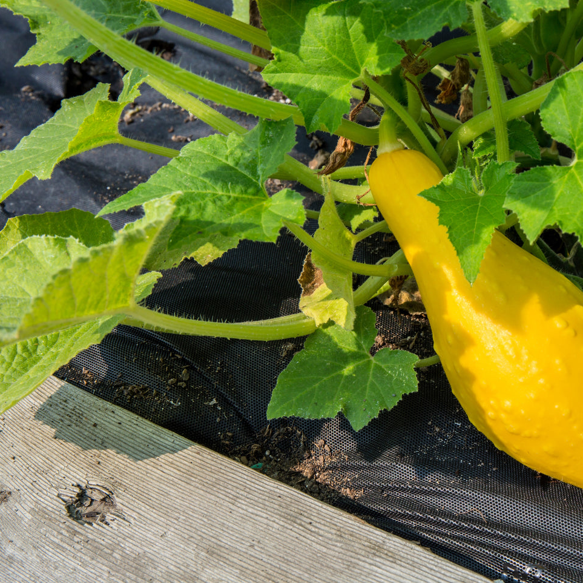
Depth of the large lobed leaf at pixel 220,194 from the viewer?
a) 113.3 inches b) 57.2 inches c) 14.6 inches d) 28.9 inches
c)

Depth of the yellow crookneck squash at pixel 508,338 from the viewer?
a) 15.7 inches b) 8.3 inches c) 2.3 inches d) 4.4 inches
a)

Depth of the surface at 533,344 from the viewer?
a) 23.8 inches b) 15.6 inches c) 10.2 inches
b)

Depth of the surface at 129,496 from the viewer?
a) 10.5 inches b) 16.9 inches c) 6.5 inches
b)

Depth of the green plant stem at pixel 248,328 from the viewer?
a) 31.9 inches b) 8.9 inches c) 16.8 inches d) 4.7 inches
c)

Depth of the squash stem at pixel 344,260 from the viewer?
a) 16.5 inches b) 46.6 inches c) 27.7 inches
a)

